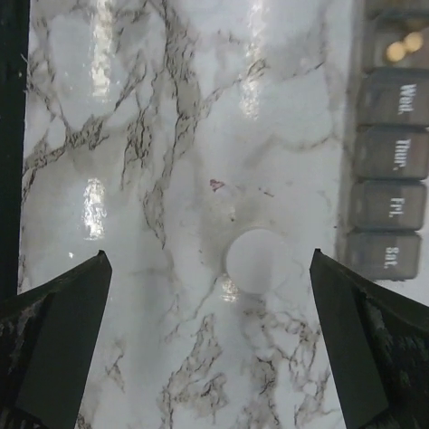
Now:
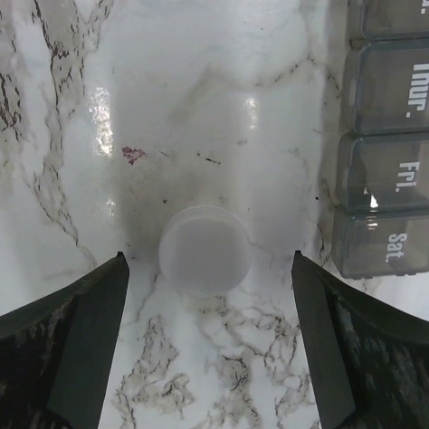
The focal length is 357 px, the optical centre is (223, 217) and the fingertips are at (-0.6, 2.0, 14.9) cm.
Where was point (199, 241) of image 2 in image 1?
[255, 249]
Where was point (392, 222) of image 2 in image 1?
[388, 238]
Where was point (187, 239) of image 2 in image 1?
[246, 249]
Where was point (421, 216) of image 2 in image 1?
[406, 236]
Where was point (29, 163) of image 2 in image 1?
[145, 184]
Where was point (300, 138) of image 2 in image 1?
[326, 185]
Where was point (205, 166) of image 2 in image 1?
[263, 198]
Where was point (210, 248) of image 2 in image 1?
[262, 255]
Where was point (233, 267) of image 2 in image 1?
[275, 273]
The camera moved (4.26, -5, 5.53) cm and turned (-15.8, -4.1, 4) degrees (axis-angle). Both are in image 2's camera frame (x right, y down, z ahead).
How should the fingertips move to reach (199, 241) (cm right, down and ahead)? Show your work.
Same point in image 1: (255, 249)
Lens distortion: small
Without the rotation = (255, 249) rotated by (15.8, 4.1, -4) degrees = (280, 146)
Parallax in y = 146 - 241 = -95 px
Pixels from centre = 146 - 217 = -71 px
Depth = (focal length · move down - pixels from centre · move ahead) / parallax = (357 · (-5) - (-71) · 5.53) / (-95) = (-1785 - (-392.63)) / (-95) = -1392.37 / (-95) = 14.7 cm
Right of the camera = (x - centre x) · depth / focal length = (199 - 223) · 14.7 / 357 = -1.0 cm
Down from the camera = (y - centre y) · depth / focal length = (241 - 217) · 14.7 / 357 = 1.0 cm
From the fingertips = (right, down, depth) - fingertips = (-1.0, 1.0, 14.7) - (-0.6, 2.0, 14.9) = (-0.4, -1.0, -0.2) cm
Between the fingers? maybe
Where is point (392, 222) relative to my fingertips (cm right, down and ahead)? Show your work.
Same point in image 1: (388, 238)
Lens distortion: small
Without the rotation = (388, 238) rotated by (15.8, 4.1, -4) degrees = (423, 124)
Parallax in y = 124 - 222 = -98 px
Pixels from centre = 124 - 217 = -93 px
Depth = (focal length · move down - pixels from centre · move ahead) / parallax = (357 · (-5) - (-93) · 5.53) / (-98) = (-1785 - (-514.29)) / (-98) = -1270.71 / (-98) = 13.0 cm
Right of the camera = (x - centre x) · depth / focal length = (392 - 223) · 13.0 / 357 = 6.2 cm
Down from the camera = (y - centre y) · depth / focal length = (222 - 217) · 13.0 / 357 = 0.2 cm
From the fingertips = (right, down, depth) - fingertips = (6.2, 0.2, 13.0) - (-0.6, 2.0, 14.9) = (6.8, -1.8, -1.9) cm
Between the fingers? no
